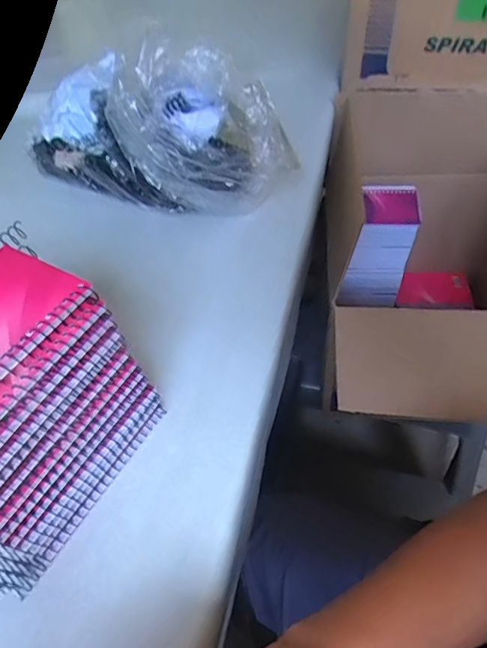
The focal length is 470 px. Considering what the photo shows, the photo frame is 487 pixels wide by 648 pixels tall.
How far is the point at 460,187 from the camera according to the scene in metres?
0.794

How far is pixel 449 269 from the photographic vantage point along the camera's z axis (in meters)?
1.089

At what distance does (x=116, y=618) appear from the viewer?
287 millimetres

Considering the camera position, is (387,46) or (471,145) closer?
(387,46)

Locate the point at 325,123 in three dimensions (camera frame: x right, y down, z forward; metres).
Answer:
(0.139, -0.341, 0.794)

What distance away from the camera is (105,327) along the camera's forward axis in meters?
0.279

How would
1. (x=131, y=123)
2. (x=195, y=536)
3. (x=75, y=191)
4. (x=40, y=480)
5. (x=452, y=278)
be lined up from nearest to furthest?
(x=40, y=480)
(x=195, y=536)
(x=131, y=123)
(x=75, y=191)
(x=452, y=278)

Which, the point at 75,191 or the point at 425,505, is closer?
the point at 75,191

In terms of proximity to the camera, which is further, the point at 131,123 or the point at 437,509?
the point at 437,509

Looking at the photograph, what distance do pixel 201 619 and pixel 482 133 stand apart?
0.750m

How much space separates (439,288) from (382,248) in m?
0.194

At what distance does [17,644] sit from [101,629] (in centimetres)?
5.0

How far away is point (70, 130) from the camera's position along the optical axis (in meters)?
0.523

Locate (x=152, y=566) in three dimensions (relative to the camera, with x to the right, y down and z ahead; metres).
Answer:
(-0.059, 0.158, 0.305)

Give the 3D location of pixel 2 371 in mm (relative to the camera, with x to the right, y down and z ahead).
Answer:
(-121, 24, 236)

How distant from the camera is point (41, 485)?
277mm

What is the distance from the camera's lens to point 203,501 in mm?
327

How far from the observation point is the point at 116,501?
33.0cm

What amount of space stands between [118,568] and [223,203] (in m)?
0.349

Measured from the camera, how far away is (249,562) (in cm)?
49.2

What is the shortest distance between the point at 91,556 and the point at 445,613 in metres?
0.220

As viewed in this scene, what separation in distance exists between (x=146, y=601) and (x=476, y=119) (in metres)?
0.725

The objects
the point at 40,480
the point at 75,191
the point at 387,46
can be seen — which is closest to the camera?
the point at 40,480
